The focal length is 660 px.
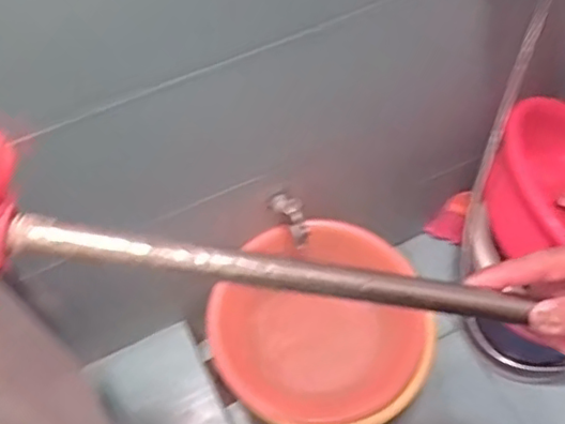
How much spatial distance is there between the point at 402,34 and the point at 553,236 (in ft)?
1.419

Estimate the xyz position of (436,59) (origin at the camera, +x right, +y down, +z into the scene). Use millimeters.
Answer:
(259, -257, 1107)

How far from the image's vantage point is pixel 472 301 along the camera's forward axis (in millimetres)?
373

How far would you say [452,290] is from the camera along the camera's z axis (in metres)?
0.374

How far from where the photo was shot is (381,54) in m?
1.124

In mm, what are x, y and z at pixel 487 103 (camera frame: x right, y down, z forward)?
(362, -192, 1159)

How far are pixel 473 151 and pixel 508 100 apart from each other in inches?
12.72

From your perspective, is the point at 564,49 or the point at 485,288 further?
the point at 564,49

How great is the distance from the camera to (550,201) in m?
1.098

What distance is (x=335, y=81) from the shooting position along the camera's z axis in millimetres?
1186

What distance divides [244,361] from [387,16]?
0.586 m

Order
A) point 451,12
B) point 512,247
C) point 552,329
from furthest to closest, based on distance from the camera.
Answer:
point 451,12
point 512,247
point 552,329

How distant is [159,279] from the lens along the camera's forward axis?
1224mm

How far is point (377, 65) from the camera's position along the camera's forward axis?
3.756 ft

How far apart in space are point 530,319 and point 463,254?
77.2 cm

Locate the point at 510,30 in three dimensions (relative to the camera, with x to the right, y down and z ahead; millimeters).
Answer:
(361, -287, 1038)

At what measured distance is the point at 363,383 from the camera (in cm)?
102.4

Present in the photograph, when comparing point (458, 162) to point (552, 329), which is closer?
point (552, 329)

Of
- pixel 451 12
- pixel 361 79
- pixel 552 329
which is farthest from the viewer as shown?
pixel 361 79

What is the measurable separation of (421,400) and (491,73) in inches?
24.24

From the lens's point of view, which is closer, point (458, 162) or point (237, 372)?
point (237, 372)

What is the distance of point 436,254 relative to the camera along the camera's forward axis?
4.670 ft

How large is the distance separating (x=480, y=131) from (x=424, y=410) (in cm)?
53.7
